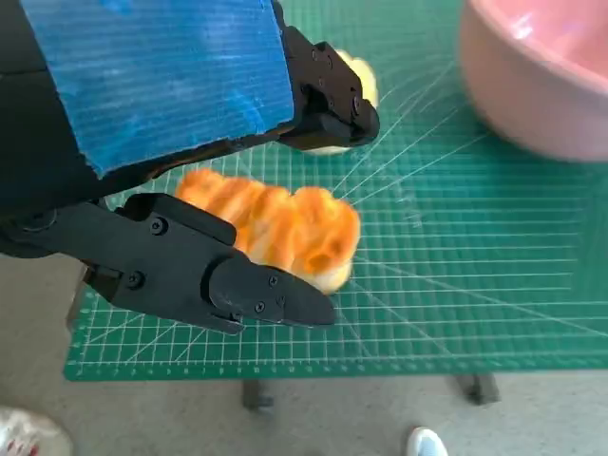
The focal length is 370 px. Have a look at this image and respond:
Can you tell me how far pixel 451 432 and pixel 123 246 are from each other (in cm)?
28.1

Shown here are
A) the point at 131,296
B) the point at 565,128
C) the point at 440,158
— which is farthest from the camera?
the point at 440,158

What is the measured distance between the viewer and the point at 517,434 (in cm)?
26.9

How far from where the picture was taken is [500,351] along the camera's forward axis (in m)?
0.220

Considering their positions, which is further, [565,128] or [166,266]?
[565,128]

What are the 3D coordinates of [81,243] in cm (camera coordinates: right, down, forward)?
(-4.2, 0.3, 7.0)

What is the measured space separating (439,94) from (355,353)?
0.243m

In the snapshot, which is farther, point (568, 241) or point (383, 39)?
point (383, 39)

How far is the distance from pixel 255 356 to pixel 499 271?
0.167 m

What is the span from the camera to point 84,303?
0.723 ft

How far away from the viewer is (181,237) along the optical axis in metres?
0.087

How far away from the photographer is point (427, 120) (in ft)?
1.030

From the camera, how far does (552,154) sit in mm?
252

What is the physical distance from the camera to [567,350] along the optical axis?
8.73 inches

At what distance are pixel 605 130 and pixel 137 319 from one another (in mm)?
286

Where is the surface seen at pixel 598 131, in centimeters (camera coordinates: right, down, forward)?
(16.6, -5.6, 20.7)

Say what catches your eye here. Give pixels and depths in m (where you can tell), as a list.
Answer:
- long bread (286, 223)
- bowl (541, 77): 0.196 m

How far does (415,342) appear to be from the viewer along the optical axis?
22.0cm
